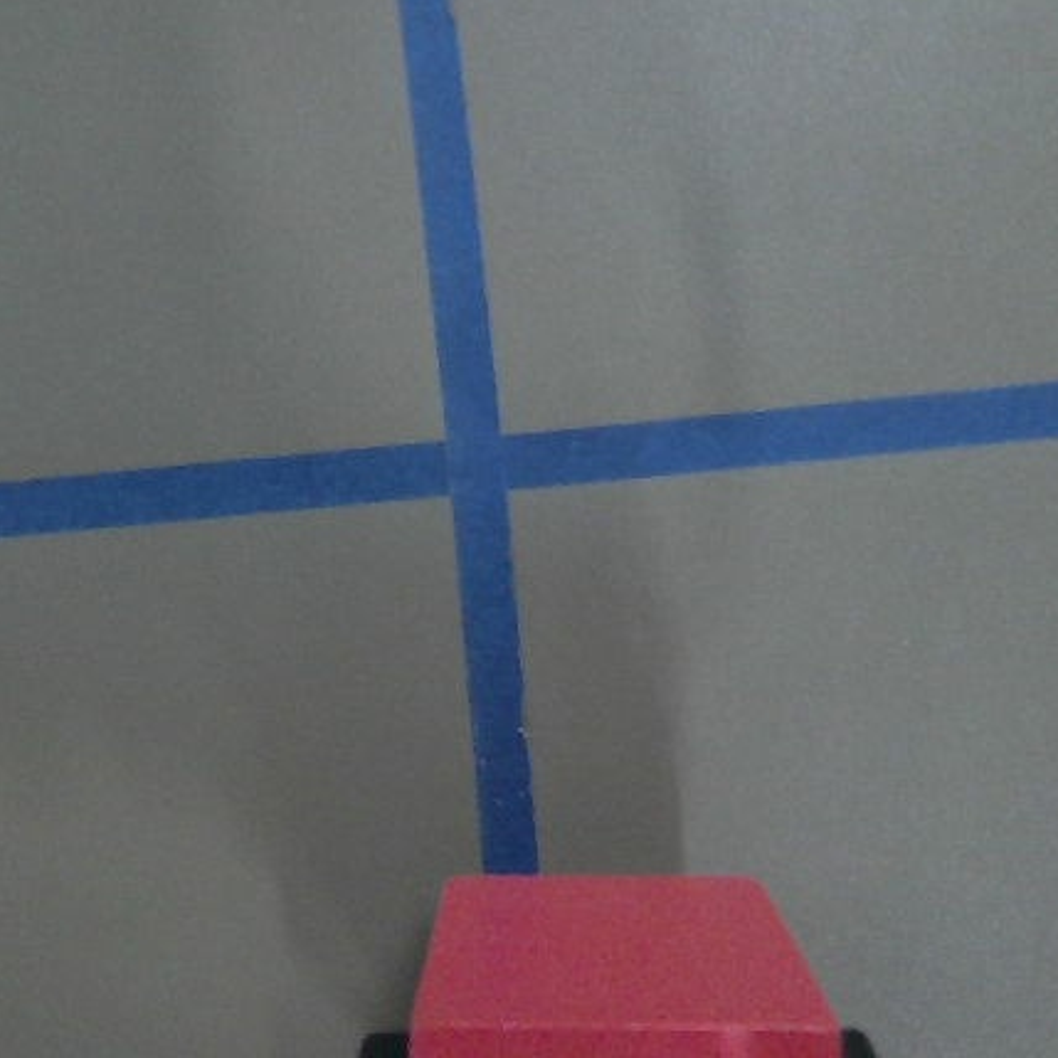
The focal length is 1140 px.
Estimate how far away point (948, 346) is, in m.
0.204
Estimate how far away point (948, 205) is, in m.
0.204
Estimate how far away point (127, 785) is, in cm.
20.5
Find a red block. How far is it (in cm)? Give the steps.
Position in the image: (610, 963)
Endpoints: (425, 966), (807, 966)
Apparent size = 807 - 425 = 382 px
True size ≈ 5.0 cm
Depth = focal length · true size / apparent size = 1140 · 5.0 / 382 = 14.9 cm
